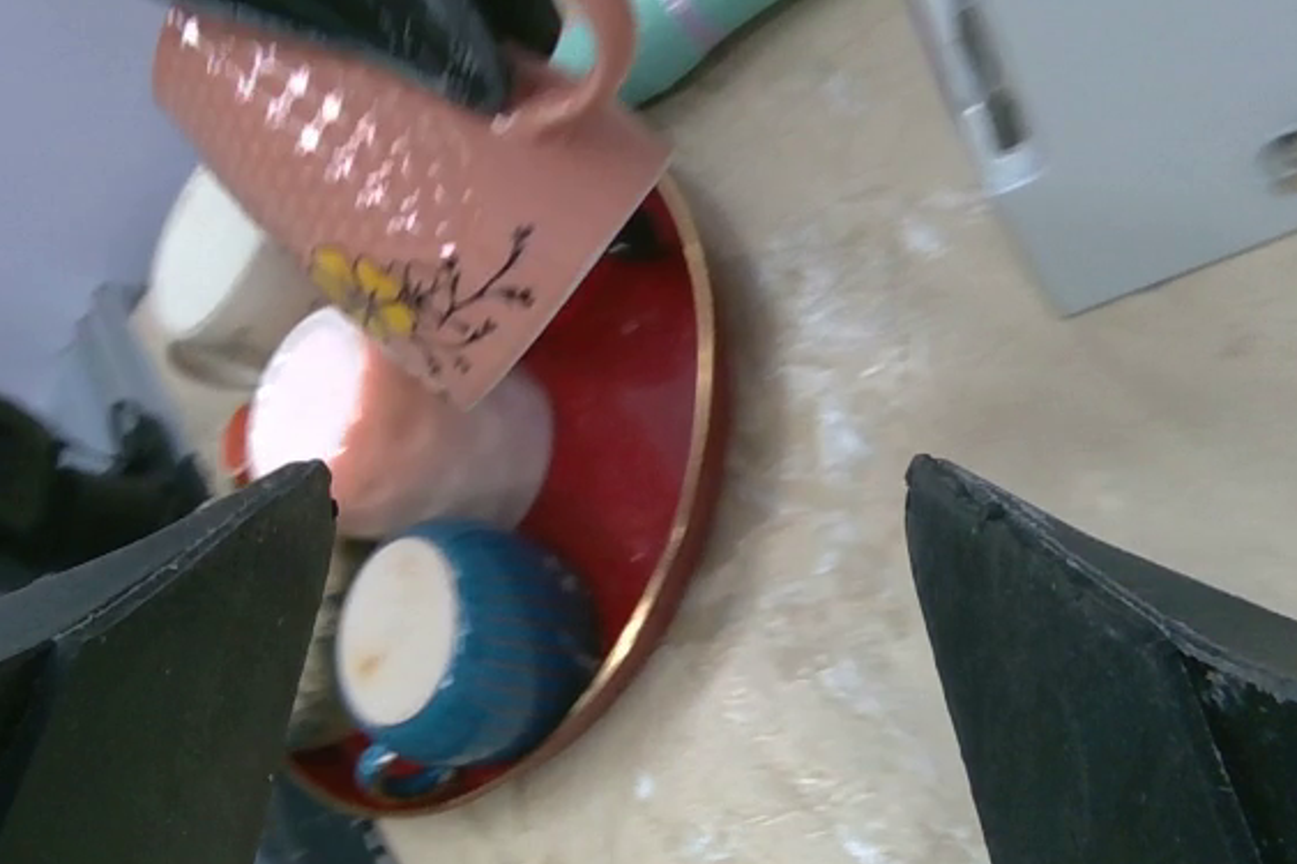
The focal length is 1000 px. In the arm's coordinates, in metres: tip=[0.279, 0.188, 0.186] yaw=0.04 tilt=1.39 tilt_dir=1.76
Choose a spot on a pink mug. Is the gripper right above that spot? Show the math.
Pink mug: pixel (443, 208)
Spot straight below the gripper: (1040, 700)
Gap right in the picture: about -0.036 m
Gap up in the picture: about 0.075 m
Picture right, in the arm's axes = (cos(yaw), sin(yaw)) = (cos(0.04), sin(0.04)) = (0.999, 0.040)
Picture up, in the arm's axes = (-sin(yaw), cos(yaw)) = (-0.040, 0.999)
Move = gap right * picture right + gap up * picture up = -0.036 * (0.999, 0.040) + 0.075 * (-0.040, 0.999) = (-0.039, 0.073) m
Target = tip + move = (0.279, 0.188) + (-0.039, 0.073) = (0.240, 0.261) m
Distance to move = sqrt((-0.039)^2 + 0.073^2) = 0.083 m
Lined up (within 0.02 m)? 0.083 >= 0.02, so no
